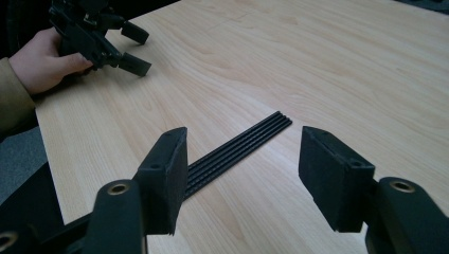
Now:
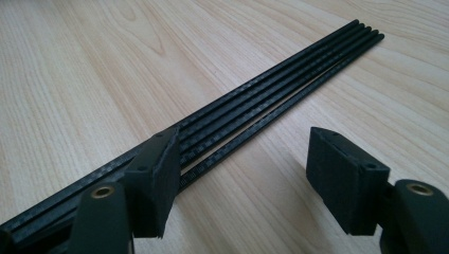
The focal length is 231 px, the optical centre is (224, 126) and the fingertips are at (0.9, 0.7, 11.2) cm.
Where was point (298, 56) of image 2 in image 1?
[244, 133]
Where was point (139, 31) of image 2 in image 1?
[153, 117]
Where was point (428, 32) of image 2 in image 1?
[318, 118]
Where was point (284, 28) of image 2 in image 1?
[238, 115]
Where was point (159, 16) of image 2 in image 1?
[165, 107]
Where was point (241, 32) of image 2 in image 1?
[213, 118]
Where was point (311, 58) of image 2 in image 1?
[251, 135]
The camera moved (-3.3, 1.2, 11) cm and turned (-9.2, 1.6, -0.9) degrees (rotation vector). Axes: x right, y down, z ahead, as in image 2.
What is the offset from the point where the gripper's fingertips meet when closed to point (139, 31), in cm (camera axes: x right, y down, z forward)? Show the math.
In image 1: (153, 117)
Lens distortion: small
With the camera's turn undone = (153, 117) rotated by (9.2, -1.6, 0.9) degrees = (145, 78)
Shift in y = 78 − 31 = 47 px
Pixels from centre = 78 − 126 = -48 px
Depth = (focal length × move down − pixels from centre × move ahead) ÷ shift = (231 × 1.2 − (-48) × 11) ÷ 47 = (277.2 − (-528)) ÷ 47 = 805.2 ÷ 47 = 17.1 cm
Right of the camera = (x − centre x) × depth ÷ focal length = (139 − 224) × 17.1 ÷ 231 = -6.3 cm
Down from the camera = (y − centre y) × depth ÷ focal length = (31 − 126) × 17.1 ÷ 231 = -7.0 cm
Offset = (right, down, depth) − fingertips = (-6.3, -7.0, 17.1) − (0.9, 0.7, 11.2) = (-7.2, -7.7, 5.9) cm
Between the fingers? no
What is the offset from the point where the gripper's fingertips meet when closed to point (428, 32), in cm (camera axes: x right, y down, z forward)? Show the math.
In image 1: (318, 118)
Lens distortion: small
With the camera's turn undone = (318, 118) rotated by (9.2, -1.6, 0.9) degrees = (313, 82)
Shift in x = 313 − 428 = -115 px
Pixels from centre = 313 − 224 = 89 px
Depth = (focal length × move right − pixels from centre × move ahead) ÷ shift = (231 × (-3.3) − 89 × 11) ÷ (-115) = (-762.3 − 979) ÷ (-115) = -1741.3 ÷ (-115) = 15.1 cm
Right of the camera ≈ 13.5 cm
Down from the camera ≈ -6.2 cm
Offset = (right, down, depth) − fingertips = (13.5, -6.2, 15.1) − (0.9, 0.7, 11.2) = (12.6, -6.9, 3.9) cm
Between the fingers? no
